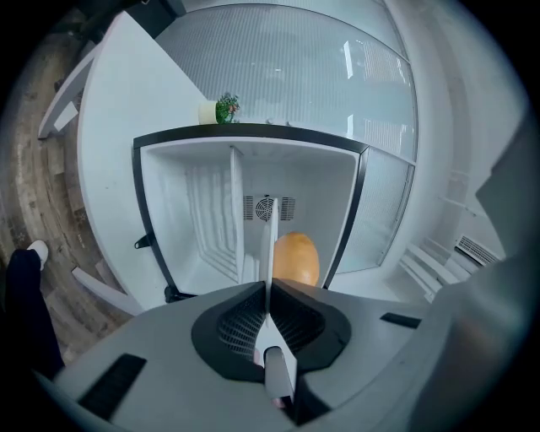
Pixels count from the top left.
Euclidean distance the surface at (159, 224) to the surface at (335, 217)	0.38 meters
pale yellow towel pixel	no pale yellow towel in this image
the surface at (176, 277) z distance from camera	0.27 meters
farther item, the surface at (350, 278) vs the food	the surface at (350, 278)
